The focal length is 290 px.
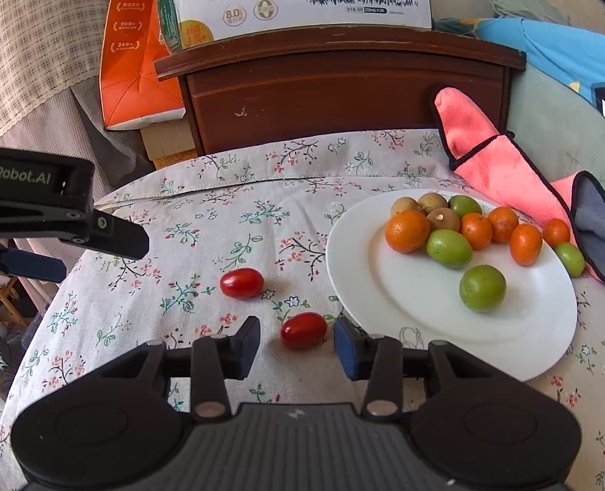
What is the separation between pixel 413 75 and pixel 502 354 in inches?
12.87

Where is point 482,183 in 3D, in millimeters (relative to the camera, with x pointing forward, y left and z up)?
(296, -215, 75)

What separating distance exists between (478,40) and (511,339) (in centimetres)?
34.9

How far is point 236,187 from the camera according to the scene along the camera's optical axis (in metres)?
0.34

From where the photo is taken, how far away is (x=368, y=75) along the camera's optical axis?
30.6 cm

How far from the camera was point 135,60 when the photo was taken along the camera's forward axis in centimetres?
36.9

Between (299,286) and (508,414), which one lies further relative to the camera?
(299,286)

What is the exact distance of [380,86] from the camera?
0.32 m

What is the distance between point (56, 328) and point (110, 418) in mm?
232

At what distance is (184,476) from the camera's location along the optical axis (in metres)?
0.04

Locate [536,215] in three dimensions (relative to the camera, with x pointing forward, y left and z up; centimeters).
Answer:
(23.5, -24.7, 3.4)

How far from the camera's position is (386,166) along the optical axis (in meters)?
0.33

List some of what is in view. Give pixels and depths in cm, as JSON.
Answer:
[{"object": "dark wooden cabinet", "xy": [339, 97], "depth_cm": 32.5}, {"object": "white plate", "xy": [417, 313], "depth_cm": 16.4}]

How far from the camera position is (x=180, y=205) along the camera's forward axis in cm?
32.3

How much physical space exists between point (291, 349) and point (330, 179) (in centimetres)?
22.2

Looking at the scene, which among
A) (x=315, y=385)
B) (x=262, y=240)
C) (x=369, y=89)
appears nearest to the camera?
(x=315, y=385)

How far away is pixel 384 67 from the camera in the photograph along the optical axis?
0.980 ft

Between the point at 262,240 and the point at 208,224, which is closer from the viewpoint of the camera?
the point at 262,240
